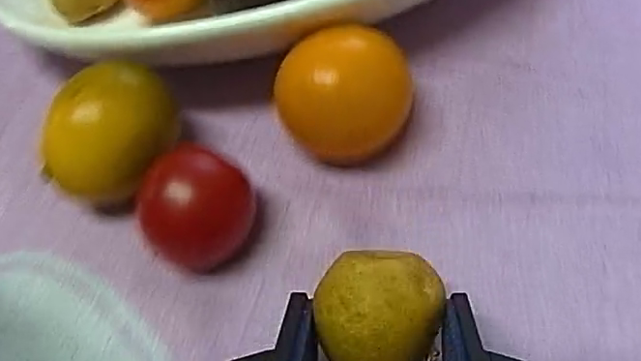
**Question:** Numbering the items starting from the image's left edge, which gets number 1, the orange @ [344, 93] or the red tomato @ [196, 206]?
**Answer:** the red tomato

**Question:** An instruction says 'move ___ from the small yellow-brown fruit @ [378, 317] to reach the yellow-orange fruit @ [107, 132]' in the camera's view. Which word would make it wrong, left or right?
**Answer:** right

**Question:** Would the small yellow-brown fruit @ [378, 317] have a smaller row number than the orange @ [344, 93] in an image array where row 0 is the top?
**Answer:** no

**Question:** Plotting raw top-origin pixel (x, y) centers on a standard y-up chart, which point sits nearer the chart's bottom, the red tomato @ [196, 206] or the yellow-orange fruit @ [107, 132]?
**Answer:** the yellow-orange fruit

**Question:** Which way should a virtual pan shift the view, left or right, so that the yellow-orange fruit @ [107, 132] drifts toward the edge?
**Answer:** right

**Question:** Putting the small yellow-brown fruit @ [378, 317] and the red tomato @ [196, 206] in a lunchbox without changing their sideways order in the image, on which side does the small yellow-brown fruit @ [378, 317] end up: right or left?
**Answer:** right

